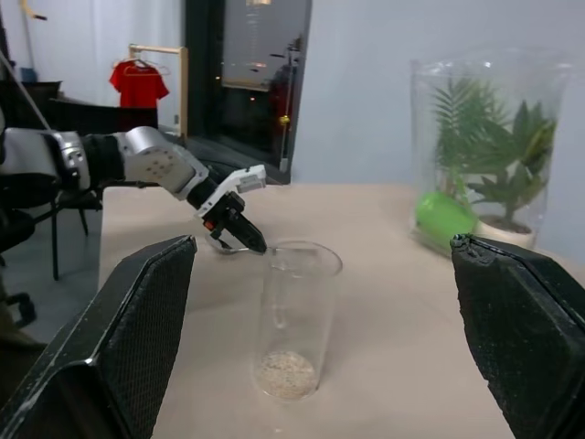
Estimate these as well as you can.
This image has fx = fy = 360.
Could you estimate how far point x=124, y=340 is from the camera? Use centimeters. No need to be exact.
about 6 cm
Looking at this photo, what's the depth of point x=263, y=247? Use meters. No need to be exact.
about 0.51 m
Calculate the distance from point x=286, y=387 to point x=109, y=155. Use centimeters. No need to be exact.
about 31 cm
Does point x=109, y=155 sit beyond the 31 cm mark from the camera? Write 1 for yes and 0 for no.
1
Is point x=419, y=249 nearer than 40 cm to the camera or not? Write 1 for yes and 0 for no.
0
